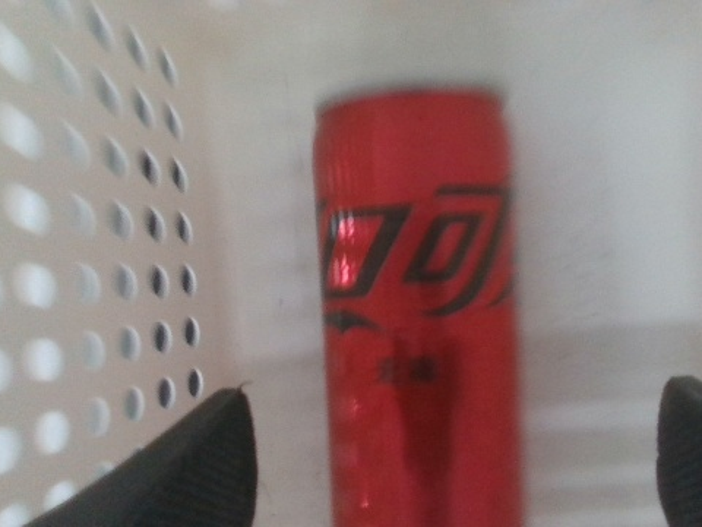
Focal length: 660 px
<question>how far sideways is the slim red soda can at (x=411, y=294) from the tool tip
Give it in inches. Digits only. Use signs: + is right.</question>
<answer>-0.4</answer>
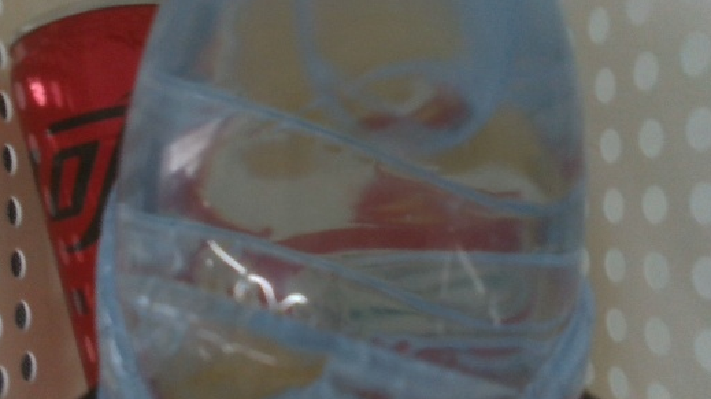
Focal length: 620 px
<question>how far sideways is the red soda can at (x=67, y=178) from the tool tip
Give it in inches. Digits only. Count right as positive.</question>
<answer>-2.8</answer>
